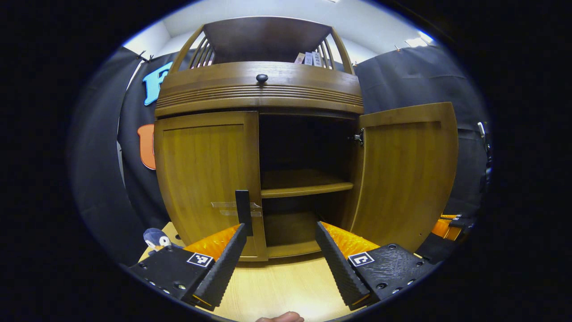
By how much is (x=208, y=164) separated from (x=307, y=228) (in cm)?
48.5

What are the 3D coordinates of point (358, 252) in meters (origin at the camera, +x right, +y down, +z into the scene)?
(0.055, 0.076, 0.076)

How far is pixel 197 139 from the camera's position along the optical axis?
0.251m

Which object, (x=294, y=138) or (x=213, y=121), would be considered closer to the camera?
(x=213, y=121)

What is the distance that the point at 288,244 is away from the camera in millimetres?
438

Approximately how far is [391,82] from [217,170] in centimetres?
89.5

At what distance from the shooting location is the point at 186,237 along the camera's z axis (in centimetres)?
27.8

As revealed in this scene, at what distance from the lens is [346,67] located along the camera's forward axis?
0.296 m

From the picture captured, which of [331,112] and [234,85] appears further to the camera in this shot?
[331,112]

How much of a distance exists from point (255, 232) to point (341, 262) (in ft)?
0.979

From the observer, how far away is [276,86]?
25.3 cm

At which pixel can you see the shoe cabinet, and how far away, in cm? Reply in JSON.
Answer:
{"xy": [261, 91], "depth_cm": 25.0}

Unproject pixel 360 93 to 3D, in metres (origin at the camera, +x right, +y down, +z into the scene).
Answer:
(0.192, -0.200, 0.287)

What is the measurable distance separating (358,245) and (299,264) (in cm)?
49.4

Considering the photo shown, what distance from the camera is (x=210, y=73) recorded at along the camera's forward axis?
223 millimetres

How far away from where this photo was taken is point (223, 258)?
72 millimetres

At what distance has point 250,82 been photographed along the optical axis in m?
0.244

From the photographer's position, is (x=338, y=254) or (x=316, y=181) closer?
(x=338, y=254)
